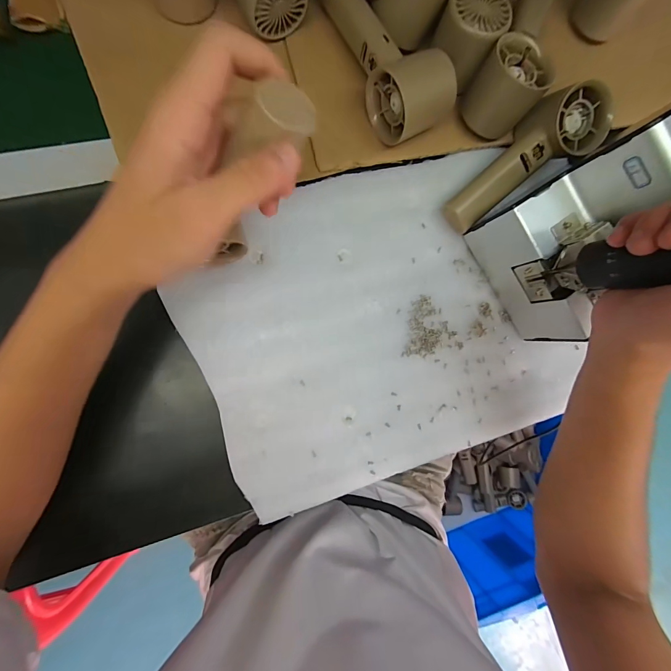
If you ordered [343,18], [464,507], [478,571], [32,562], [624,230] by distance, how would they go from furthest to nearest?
1. [464,507]
2. [478,571]
3. [343,18]
4. [32,562]
5. [624,230]

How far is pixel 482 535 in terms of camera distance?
1.063 m

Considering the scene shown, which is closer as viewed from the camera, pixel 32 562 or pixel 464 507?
pixel 32 562

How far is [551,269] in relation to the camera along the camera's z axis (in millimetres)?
280

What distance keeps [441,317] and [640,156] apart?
177mm

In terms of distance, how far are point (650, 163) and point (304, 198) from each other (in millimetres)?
249

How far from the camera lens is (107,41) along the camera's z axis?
30.6 cm

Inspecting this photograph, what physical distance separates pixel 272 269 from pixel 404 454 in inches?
8.36

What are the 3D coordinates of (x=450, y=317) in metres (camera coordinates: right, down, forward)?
(0.112, -0.018, 0.338)

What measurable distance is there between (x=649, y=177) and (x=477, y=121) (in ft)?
0.512

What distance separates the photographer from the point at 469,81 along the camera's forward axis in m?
0.312

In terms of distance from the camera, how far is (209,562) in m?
0.448

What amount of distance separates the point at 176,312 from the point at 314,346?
0.121m

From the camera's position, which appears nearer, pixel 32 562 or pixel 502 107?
pixel 32 562

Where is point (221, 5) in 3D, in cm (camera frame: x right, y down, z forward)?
(-10.2, -29.7, 31.3)

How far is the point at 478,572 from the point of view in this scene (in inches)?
38.06

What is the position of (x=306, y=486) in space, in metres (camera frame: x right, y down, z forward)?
(-0.026, 0.135, 0.311)

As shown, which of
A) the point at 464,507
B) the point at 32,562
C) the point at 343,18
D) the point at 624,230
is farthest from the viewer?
the point at 464,507

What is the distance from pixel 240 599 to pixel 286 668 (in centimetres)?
5.8

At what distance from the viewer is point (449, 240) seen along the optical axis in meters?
0.338

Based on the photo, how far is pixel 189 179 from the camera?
0.162 m

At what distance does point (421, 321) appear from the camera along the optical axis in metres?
0.332

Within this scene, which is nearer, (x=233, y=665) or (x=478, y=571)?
(x=233, y=665)
